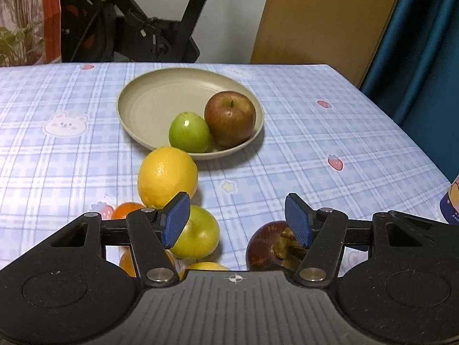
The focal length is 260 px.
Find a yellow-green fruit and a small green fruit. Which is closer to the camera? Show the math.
Yellow-green fruit: pixel (199, 233), depth ≈ 18.3 cm
Small green fruit: pixel (189, 132), depth ≈ 26.3 cm
Compare the depths: 18.3 < 26.3
Closer: yellow-green fruit
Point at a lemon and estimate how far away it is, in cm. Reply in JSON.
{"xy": [167, 175], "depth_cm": 20.5}
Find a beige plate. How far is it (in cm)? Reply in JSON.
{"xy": [144, 106], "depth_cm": 33.0}
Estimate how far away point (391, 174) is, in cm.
34.1
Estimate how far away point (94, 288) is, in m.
0.050
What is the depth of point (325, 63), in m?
0.633
